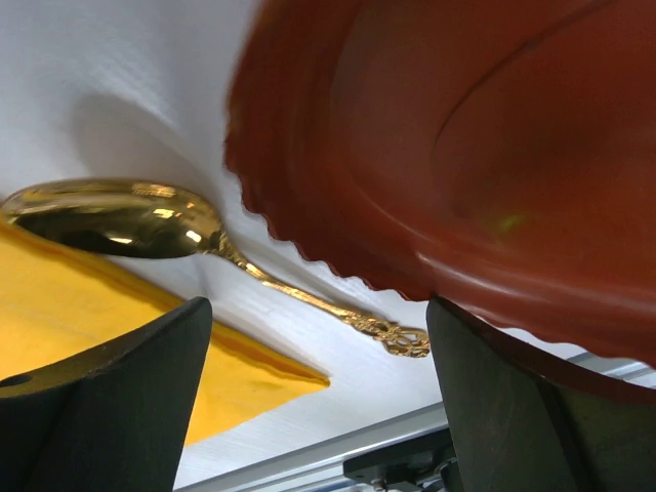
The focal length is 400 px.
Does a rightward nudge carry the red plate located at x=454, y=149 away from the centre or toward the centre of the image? away from the centre
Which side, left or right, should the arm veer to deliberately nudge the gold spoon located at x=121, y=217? left
